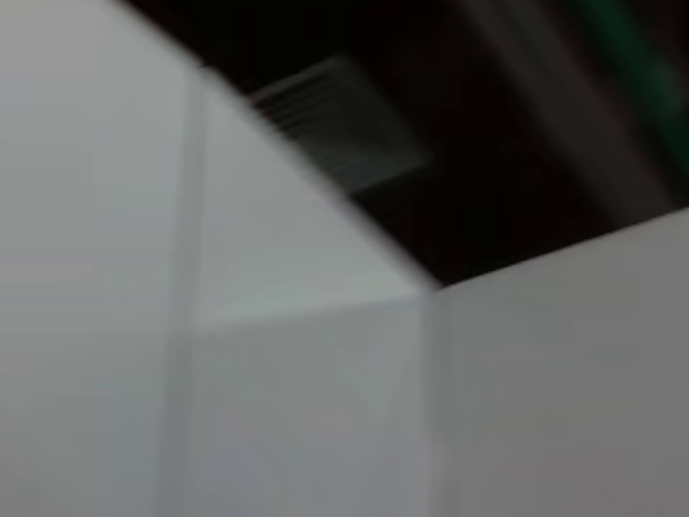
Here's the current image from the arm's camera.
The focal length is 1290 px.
pixel (649, 234) depth from viewpoint ... 47.9 in
lens-to-pixel (312, 242) distance ... 46.0 in
more distant: pixel (376, 407) or pixel (71, 234) ... Pixel (376, 407)
line length pixel (185, 295) to pixel (71, 234) ... 5.3 in
